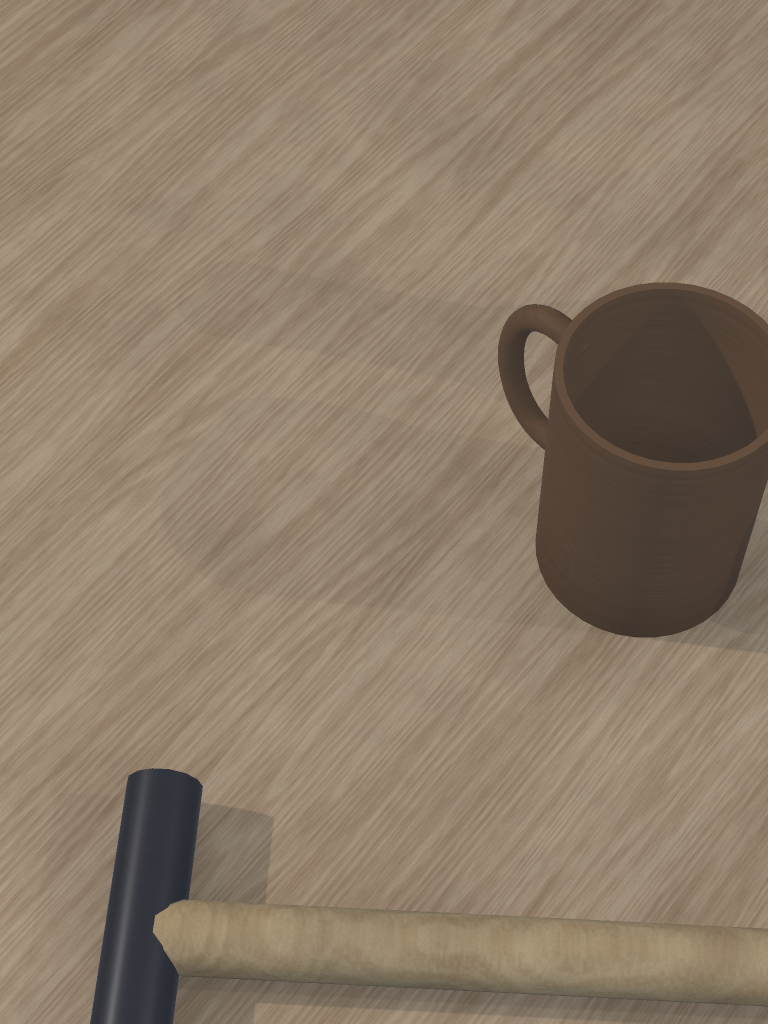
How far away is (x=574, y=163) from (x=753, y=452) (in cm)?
26.8

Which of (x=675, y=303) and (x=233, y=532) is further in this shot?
(x=233, y=532)

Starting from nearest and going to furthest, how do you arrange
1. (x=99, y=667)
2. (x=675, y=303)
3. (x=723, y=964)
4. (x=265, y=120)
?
1. (x=723, y=964)
2. (x=675, y=303)
3. (x=99, y=667)
4. (x=265, y=120)

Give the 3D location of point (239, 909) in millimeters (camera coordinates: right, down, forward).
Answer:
(-48, 132, 560)

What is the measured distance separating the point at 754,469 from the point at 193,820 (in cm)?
22.6

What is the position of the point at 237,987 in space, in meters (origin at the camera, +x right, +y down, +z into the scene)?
(-0.049, 0.160, 0.569)

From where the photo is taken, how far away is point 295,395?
2.317ft

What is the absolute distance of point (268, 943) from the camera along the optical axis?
0.55 metres

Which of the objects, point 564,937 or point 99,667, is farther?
point 99,667

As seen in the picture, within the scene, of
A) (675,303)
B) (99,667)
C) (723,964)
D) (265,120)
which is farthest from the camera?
(265,120)

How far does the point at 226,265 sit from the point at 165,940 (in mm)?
316

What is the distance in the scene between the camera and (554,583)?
644 millimetres

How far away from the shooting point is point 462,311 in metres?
0.73

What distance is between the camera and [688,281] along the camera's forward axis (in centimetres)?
73.6

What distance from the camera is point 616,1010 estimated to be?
0.56 m

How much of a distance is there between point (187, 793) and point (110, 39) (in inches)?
16.36

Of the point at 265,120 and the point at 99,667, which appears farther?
the point at 265,120

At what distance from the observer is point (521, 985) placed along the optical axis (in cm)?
55.0

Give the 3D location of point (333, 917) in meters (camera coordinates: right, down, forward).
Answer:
(-0.017, 0.134, 0.557)

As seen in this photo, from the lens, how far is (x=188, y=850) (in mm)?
576

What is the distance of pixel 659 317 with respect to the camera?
1.975 ft

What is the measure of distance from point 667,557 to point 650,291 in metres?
0.09
